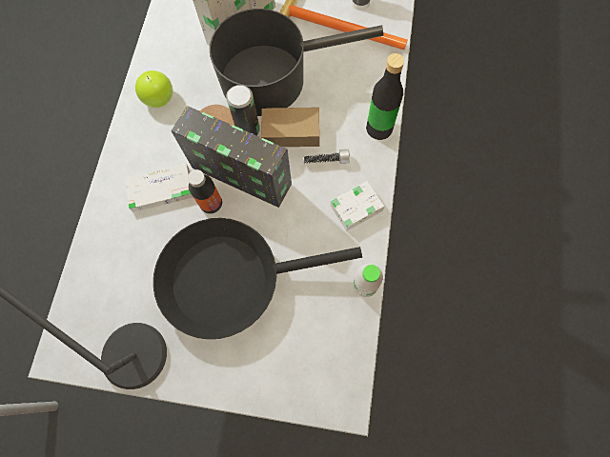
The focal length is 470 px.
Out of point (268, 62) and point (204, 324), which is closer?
point (204, 324)

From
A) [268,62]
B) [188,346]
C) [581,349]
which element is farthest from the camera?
[581,349]

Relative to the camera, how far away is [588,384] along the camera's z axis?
4.753ft

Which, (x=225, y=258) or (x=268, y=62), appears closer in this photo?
(x=225, y=258)

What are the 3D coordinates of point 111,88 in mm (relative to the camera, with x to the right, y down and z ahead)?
(-755, -547, 1833)

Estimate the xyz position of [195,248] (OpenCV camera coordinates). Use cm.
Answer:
(-22.5, 4.0, 97.1)

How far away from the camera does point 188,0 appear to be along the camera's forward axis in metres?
1.182

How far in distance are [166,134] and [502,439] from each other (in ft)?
4.204

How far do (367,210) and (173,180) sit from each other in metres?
0.413

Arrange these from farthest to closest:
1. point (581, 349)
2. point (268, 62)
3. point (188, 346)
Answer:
point (581, 349), point (268, 62), point (188, 346)

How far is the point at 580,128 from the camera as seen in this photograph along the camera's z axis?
1.729 meters

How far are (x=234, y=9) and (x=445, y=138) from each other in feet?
3.174

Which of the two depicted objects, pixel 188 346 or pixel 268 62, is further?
pixel 268 62

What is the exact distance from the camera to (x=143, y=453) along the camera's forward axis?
1417 mm

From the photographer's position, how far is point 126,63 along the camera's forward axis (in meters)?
1.869

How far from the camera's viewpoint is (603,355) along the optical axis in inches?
58.04

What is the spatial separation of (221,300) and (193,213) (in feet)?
0.651

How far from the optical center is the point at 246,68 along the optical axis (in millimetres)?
1109

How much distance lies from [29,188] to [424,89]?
4.947 ft

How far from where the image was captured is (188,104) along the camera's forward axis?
3.562 feet

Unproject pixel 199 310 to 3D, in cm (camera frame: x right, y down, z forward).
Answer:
(-20.8, 16.3, 93.0)

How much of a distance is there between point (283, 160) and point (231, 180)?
160 mm

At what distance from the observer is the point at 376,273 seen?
2.757 feet
